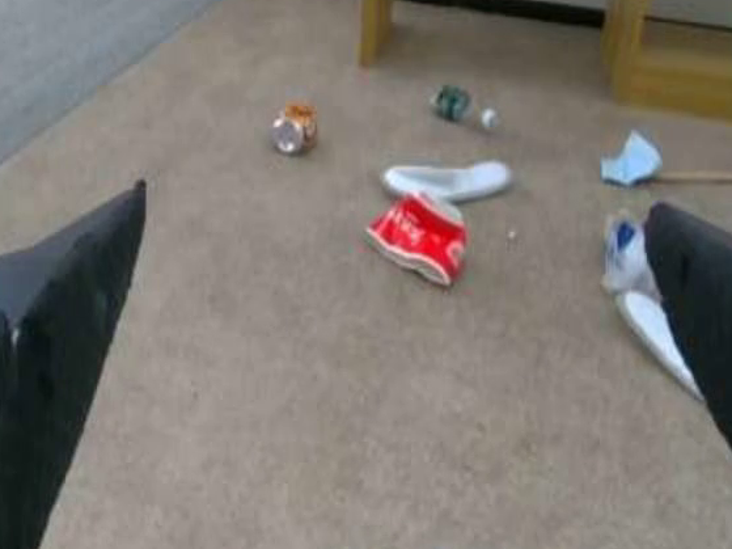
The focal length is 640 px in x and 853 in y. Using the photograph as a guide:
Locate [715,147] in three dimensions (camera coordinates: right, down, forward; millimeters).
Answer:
(805, -221, 1476)

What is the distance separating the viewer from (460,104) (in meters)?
1.454

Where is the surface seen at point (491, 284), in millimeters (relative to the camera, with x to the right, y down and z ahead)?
(201, 11, 1027)

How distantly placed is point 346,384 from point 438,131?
709 millimetres

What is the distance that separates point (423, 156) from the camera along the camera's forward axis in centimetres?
134.0

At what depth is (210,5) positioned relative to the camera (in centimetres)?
205.4

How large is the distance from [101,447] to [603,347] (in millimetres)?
681

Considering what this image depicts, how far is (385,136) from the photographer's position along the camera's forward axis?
139.2 cm

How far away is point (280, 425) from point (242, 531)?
0.129m

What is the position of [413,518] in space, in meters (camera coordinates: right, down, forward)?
(0.051, 0.198, 0.709)

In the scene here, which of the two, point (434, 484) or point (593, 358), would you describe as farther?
point (593, 358)

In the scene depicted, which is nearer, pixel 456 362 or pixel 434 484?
pixel 434 484

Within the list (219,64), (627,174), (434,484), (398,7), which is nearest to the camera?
(434,484)

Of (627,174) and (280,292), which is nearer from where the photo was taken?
(280,292)

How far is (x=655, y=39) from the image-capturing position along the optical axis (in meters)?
1.728

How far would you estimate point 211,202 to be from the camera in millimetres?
1153

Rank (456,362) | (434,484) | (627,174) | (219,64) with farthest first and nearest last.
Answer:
1. (219,64)
2. (627,174)
3. (456,362)
4. (434,484)

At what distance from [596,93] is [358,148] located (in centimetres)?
73.3

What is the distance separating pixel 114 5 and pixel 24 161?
0.927m

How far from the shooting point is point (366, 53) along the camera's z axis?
5.575ft

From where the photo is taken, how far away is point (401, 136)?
1.397 m

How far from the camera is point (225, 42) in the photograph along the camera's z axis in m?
1.773

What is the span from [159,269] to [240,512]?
1.337 feet
